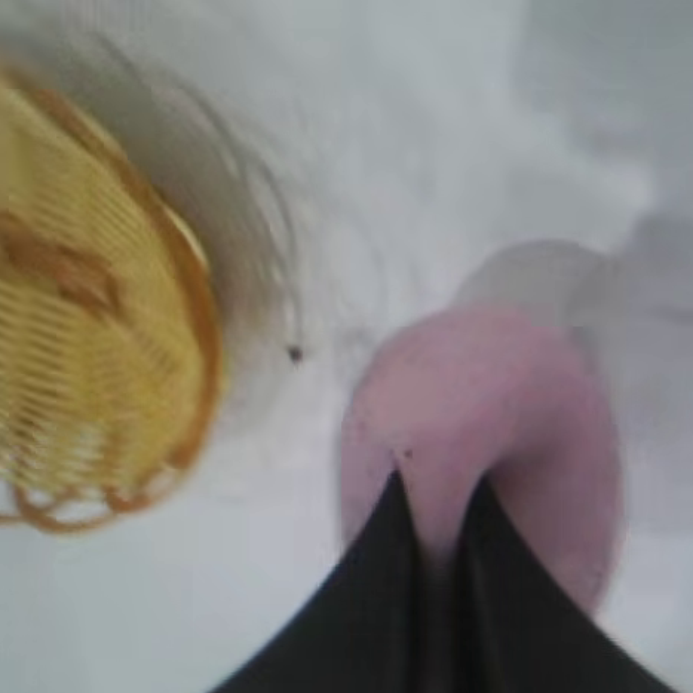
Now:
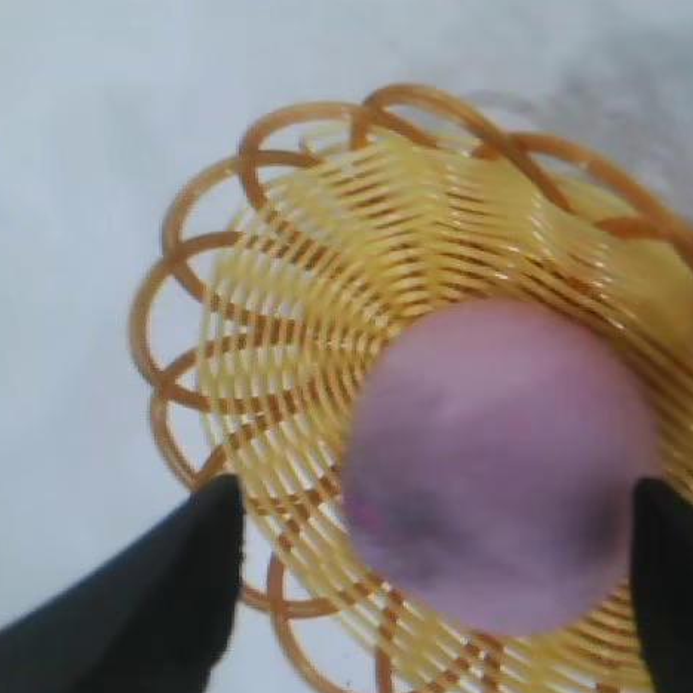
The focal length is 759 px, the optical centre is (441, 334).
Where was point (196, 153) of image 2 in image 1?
out of view
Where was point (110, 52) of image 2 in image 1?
out of view
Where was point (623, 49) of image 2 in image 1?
out of view
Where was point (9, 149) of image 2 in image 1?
out of view
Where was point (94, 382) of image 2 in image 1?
out of view
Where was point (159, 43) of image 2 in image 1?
out of view
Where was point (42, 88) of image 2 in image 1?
out of view
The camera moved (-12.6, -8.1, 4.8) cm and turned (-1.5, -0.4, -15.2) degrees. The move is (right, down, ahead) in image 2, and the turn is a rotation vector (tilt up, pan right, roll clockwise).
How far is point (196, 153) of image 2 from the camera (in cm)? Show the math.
Same point in image 1: out of view, so can't triangulate
Depth by eye ~ 19.5 cm
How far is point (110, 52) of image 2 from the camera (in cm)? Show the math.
Same point in image 1: out of view, so can't triangulate
Depth by eye ~ 20.0 cm
